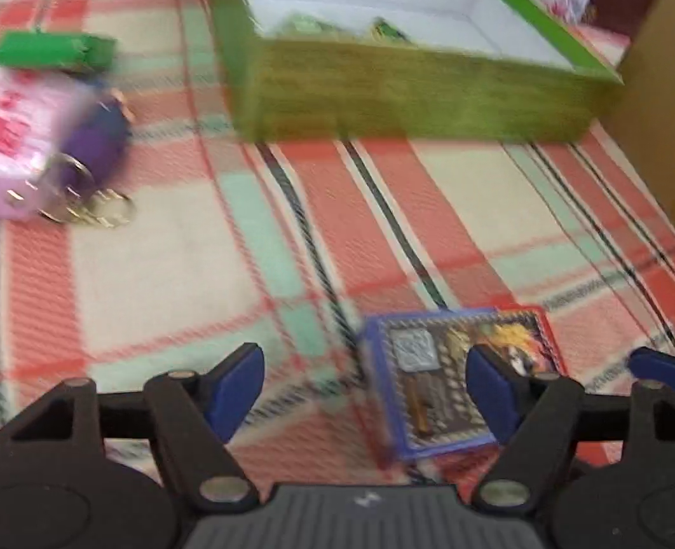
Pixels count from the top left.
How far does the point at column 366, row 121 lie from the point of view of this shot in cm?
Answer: 26 cm
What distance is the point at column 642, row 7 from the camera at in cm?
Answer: 59 cm
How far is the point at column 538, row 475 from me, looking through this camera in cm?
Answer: 6 cm
